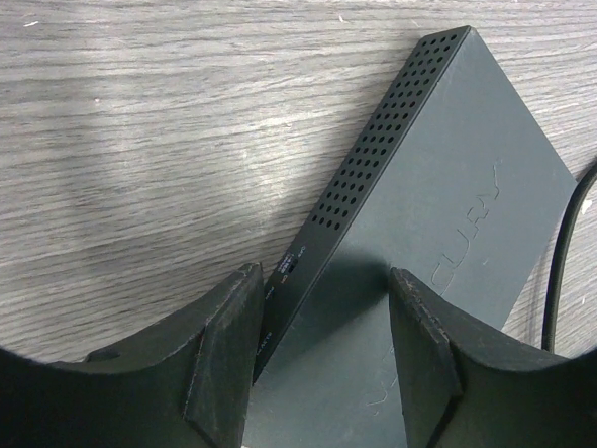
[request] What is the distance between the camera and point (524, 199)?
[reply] 6.8 in.
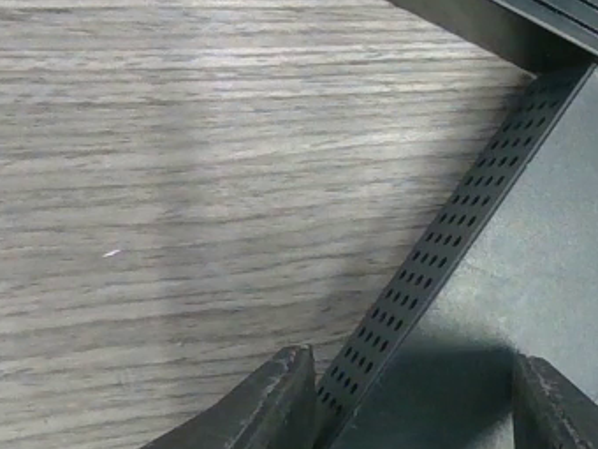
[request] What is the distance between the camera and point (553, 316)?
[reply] 5.7 in.
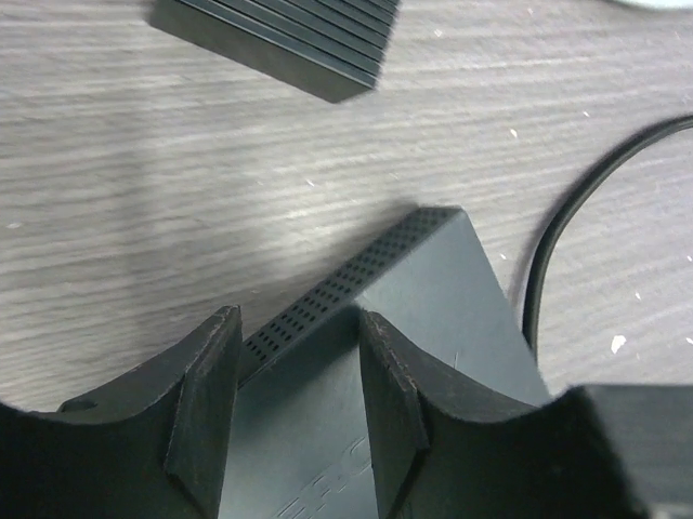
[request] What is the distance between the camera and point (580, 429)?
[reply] 1.5 in.
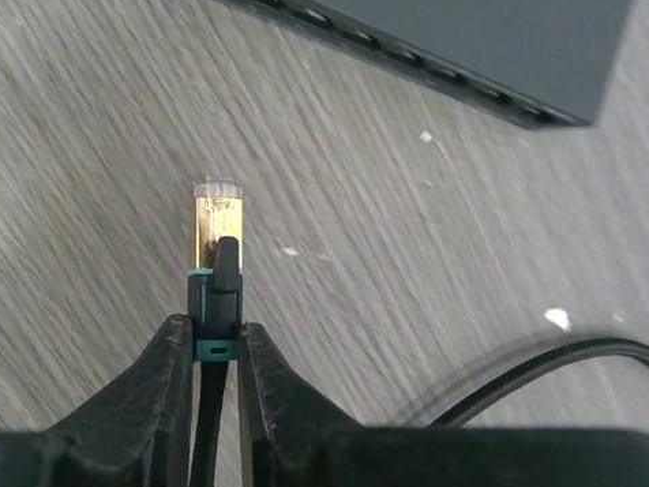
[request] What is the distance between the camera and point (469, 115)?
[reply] 7.7 in.
